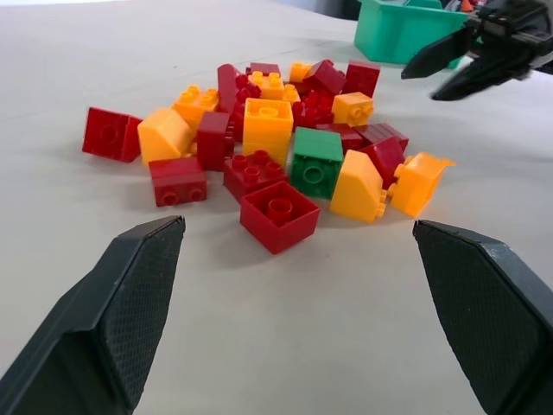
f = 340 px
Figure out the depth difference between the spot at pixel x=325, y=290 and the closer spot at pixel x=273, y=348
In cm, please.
About 2.8 cm
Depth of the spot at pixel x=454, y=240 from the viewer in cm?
About 8.3 cm
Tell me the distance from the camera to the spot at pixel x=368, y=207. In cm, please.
About 20.2 cm
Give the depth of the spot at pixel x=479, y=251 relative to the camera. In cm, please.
About 7.4 cm
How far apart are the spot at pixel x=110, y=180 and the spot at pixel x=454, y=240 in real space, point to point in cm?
About 19.4 cm
